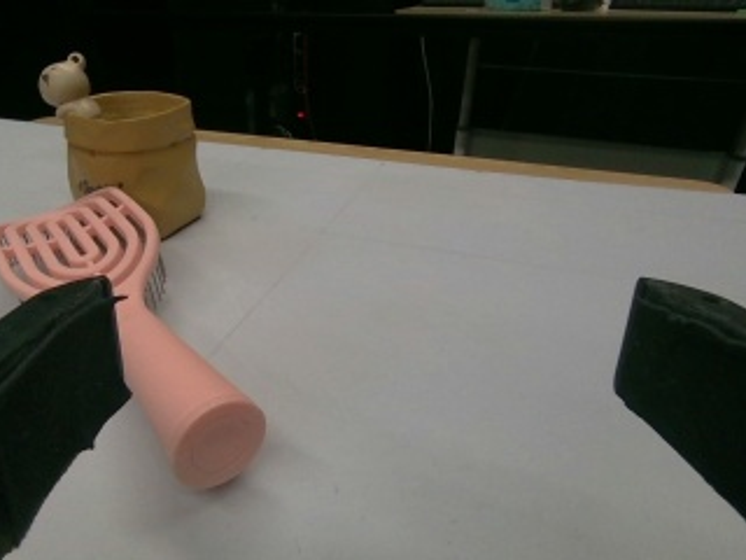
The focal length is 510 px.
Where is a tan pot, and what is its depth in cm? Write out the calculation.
Position in the image: (131, 145)
Edges: (68, 170), (193, 160)
Size in pixels = sqrt((193 - 68)**2 + (170 - 160)**2) = 125 px
Physical size ~ 7.5 cm
Distance from the camera = focal length * physical size / size in pixels = 510 * 7.5 / 125 = 30.6 cm
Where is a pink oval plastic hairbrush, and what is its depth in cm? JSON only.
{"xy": [87, 239], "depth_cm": 24.4}
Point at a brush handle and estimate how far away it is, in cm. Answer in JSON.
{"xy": [208, 421], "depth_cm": 14.4}
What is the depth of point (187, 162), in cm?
31.5
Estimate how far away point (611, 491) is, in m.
0.161
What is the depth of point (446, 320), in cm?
24.1
